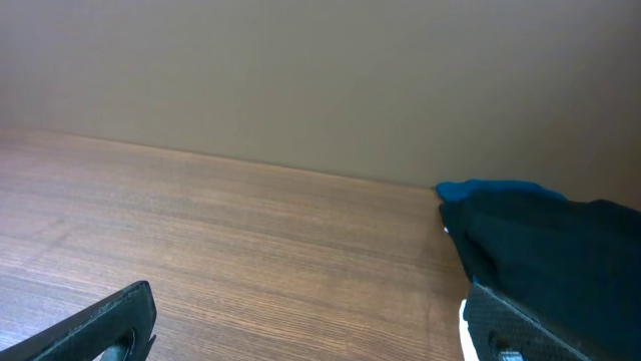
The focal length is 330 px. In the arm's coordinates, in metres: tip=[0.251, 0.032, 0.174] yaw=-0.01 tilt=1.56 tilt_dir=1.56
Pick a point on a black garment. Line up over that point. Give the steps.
Black garment: pixel (548, 249)
Going straight down, the gripper lands: below the picture
Offset right in the picture ≈ 0.233 m
Offset up in the picture ≈ 0.186 m
Picture right, in the arm's axes = (cos(yaw), sin(yaw)) = (cos(-0.01), sin(-0.01)) = (1.000, -0.010)
Picture up, in the arm's axes = (-sin(yaw), cos(yaw)) = (0.010, 1.000)
Move = offset right × picture right + offset up × picture up = 0.233 × (1.000, -0.010) + 0.186 × (0.010, 1.000) = (0.235, 0.184) m
Target = tip + move = (0.251, 0.032) + (0.235, 0.184) = (0.486, 0.216) m
Length of the move = √(0.235² + 0.184²) = 0.298 m
Lined up before moving (within 0.02 m)? 0.298 ≥ 0.02, so no
